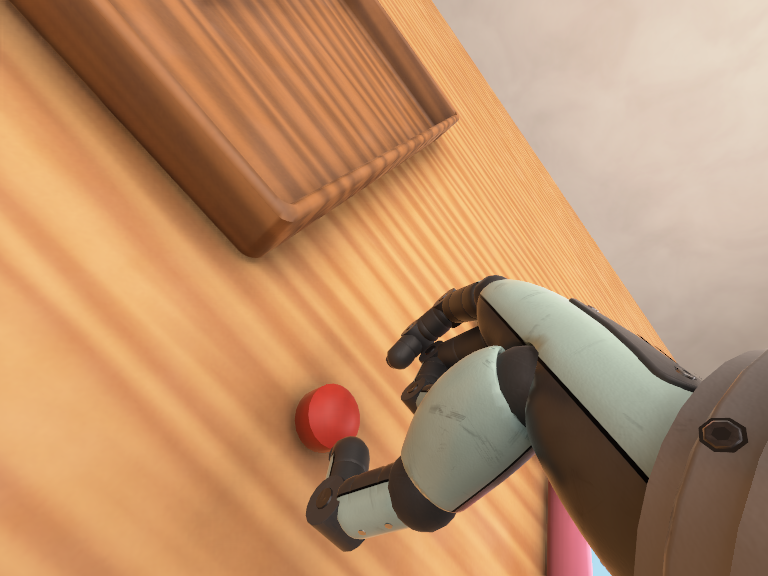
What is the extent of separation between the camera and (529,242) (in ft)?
1.79

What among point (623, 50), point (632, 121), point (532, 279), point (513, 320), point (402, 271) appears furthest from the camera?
point (632, 121)

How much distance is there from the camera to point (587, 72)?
169.8 centimetres

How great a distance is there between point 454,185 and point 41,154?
0.37 metres

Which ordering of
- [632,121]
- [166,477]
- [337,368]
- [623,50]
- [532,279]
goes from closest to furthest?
[166,477], [337,368], [532,279], [623,50], [632,121]

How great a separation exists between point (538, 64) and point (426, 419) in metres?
2.17

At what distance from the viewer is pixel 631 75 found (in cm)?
164.4

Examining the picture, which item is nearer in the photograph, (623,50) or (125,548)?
(125,548)

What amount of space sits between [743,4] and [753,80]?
303mm

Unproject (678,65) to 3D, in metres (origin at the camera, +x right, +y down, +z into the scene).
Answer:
(1.327, -1.002, 1.568)

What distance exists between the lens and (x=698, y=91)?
1.58 metres

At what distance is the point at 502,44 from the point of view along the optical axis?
1.77 metres

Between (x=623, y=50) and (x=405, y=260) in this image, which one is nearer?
(x=405, y=260)

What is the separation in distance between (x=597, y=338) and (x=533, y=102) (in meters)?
2.17

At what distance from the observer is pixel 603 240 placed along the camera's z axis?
80.84 inches

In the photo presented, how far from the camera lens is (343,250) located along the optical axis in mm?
229

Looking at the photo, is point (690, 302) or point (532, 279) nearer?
point (532, 279)

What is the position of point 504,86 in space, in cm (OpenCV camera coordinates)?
(64.2, -107.4, 185.5)

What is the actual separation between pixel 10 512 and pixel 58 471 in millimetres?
12

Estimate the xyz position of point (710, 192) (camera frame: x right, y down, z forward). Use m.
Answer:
(1.644, -0.481, 1.752)

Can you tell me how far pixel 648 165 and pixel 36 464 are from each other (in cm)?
233.8

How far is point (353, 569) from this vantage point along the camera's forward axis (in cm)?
14.5

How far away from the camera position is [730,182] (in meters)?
1.70
